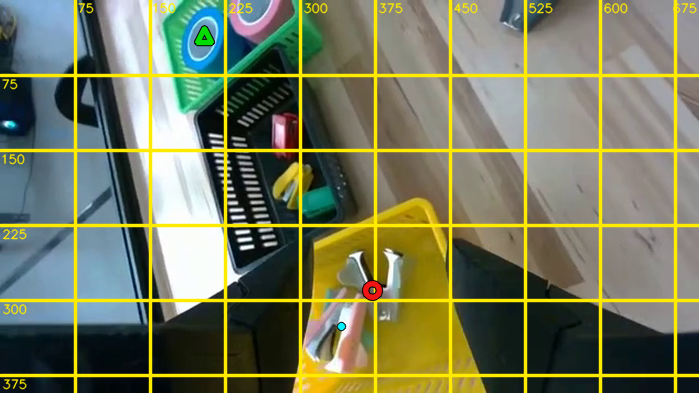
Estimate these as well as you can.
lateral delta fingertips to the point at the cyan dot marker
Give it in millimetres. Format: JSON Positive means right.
{"right_mm": -18}
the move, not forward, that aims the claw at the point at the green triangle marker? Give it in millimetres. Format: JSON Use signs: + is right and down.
{"right_mm": -149, "down_mm": -88}
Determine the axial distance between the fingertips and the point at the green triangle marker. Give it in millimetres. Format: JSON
{"estimate_mm": 263}
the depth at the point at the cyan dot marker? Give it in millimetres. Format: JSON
{"estimate_mm": 249}
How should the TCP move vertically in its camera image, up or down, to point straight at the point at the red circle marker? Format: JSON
{"estimate": "down"}
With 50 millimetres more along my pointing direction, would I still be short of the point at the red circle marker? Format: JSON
{"estimate": true}
